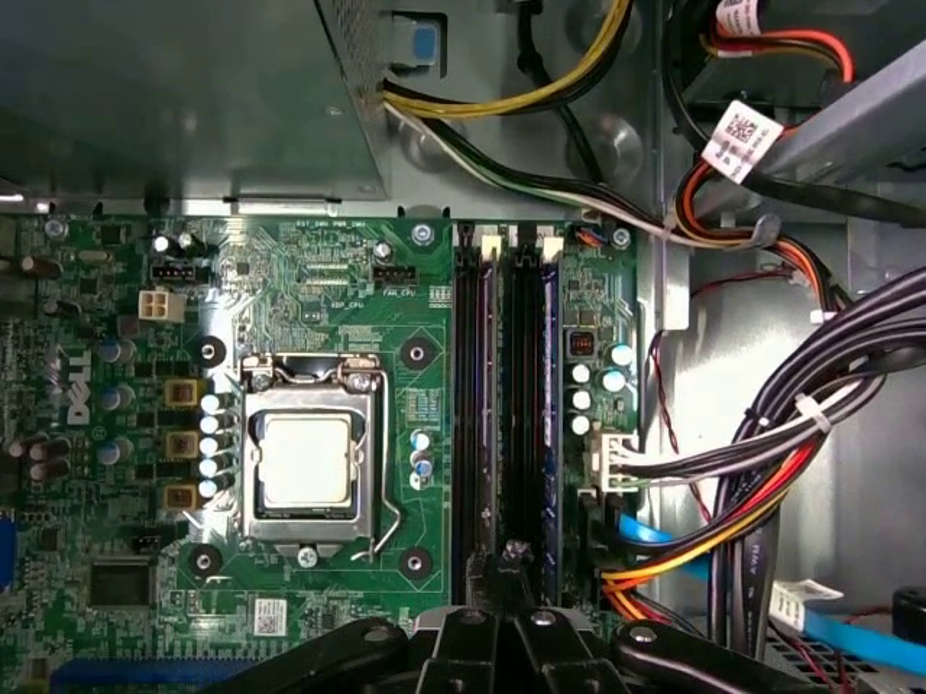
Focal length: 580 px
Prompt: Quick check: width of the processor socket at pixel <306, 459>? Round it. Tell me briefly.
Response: The true width of the processor socket at pixel <306, 459> is 3 centimeters.

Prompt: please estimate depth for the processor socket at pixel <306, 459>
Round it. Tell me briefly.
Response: The distance from the camera to the processor socket at pixel <306, 459> is 20 centimeters.

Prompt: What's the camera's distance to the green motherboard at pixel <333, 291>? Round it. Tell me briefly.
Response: The camera sees the green motherboard at pixel <333, 291> at a depth of 21 centimeters.

